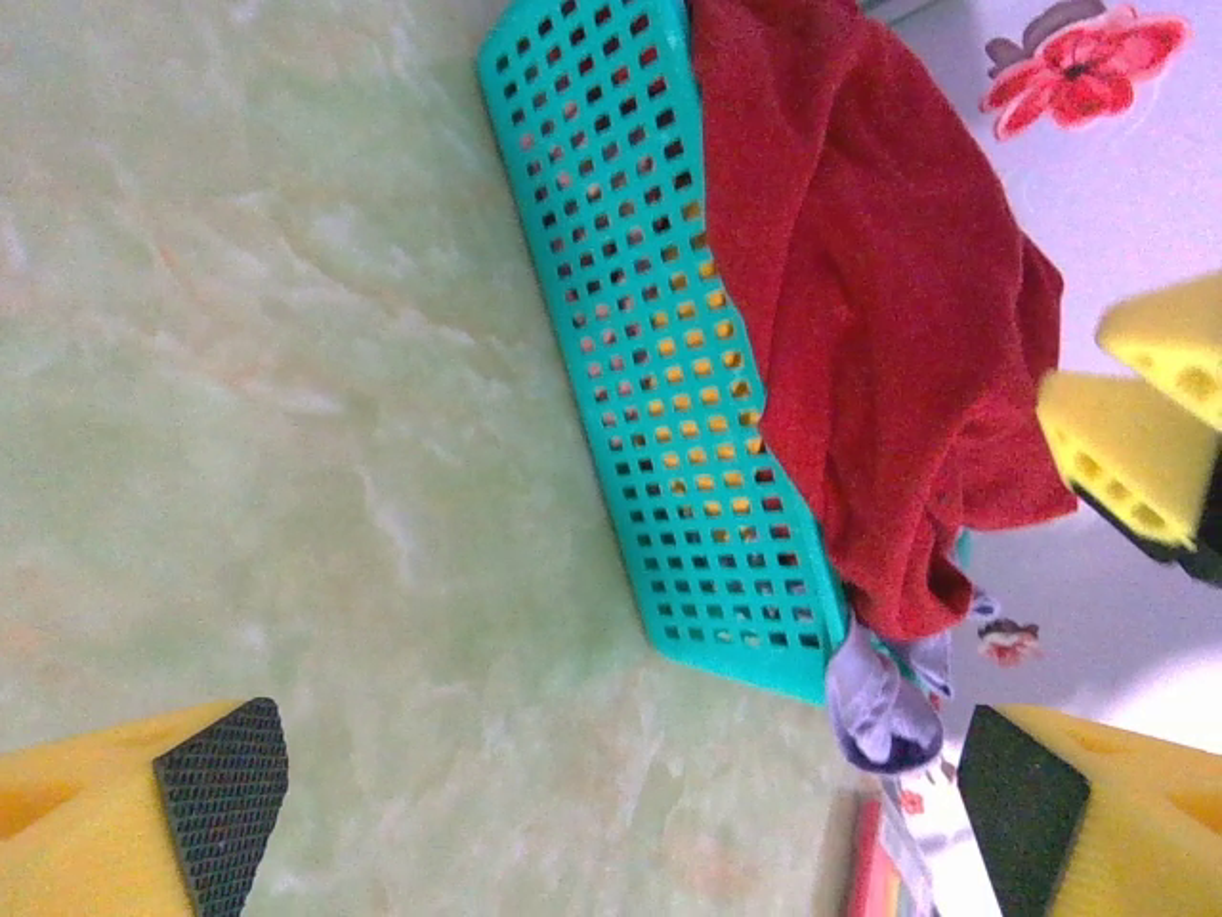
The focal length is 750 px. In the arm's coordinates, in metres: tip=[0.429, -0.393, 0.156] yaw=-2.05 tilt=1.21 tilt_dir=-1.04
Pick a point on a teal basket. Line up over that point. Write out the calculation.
Teal basket: at (587, 81)
Where the gripper would land: (128, 720)
Gap right in the image ≈ 0.067 m
Gap up in the image ≈ 0.220 m
Image right, in the arm's axes = (cos(yaw), sin(yaw)) = (cos(-2.05), sin(-2.05)) = (-0.461, -0.887)
Image up, in the arm's axes = (-sin(yaw), cos(yaw)) = (0.887, -0.461)
Move = gap right × image right + gap up × image up = 0.067 × (-0.461, -0.887) + 0.220 × (0.887, -0.461) = (0.164, -0.161) m
Goal = tip + move = (0.429, -0.393) + (0.164, -0.161) = (0.593, -0.554) m
Length of the move = √(0.164² + (-0.161)²) = 0.230 m
Lined up to begin with (within 0.02 m)? 0.230 ≥ 0.02, so no
